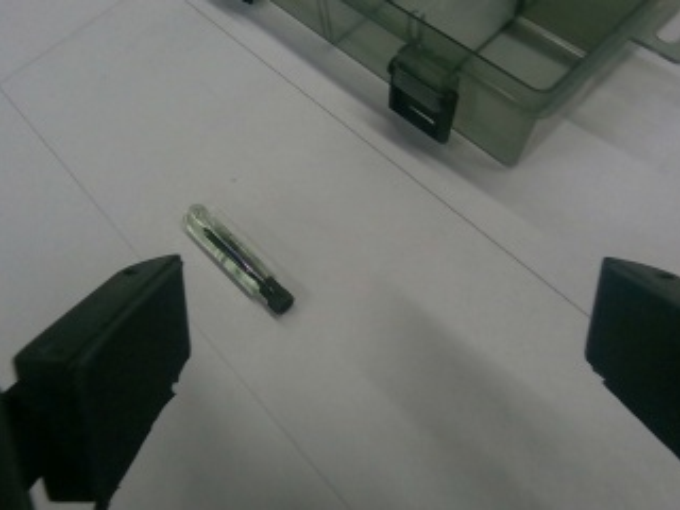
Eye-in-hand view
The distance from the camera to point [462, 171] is 6.7 inches.
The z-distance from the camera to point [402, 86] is 6.3 inches.
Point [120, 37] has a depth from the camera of 8.6 inches.
